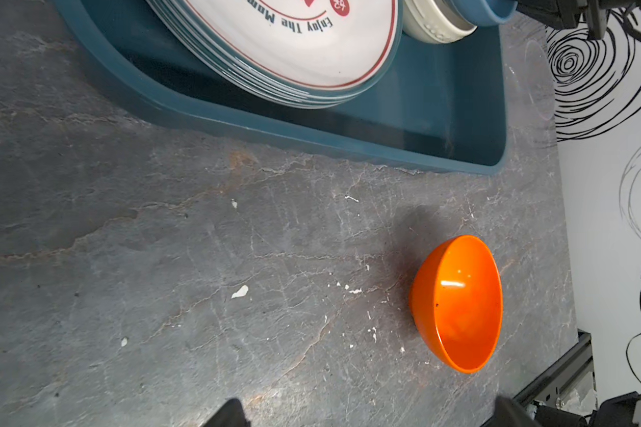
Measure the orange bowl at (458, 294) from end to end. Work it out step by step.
True size ≈ 11.5 cm
Endpoints: (438, 246), (483, 367)
Size in pixels = √((483 − 438)² + (367 − 246)²) = 129 px
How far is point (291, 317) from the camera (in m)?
0.247
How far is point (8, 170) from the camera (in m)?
0.157
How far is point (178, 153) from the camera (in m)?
0.207
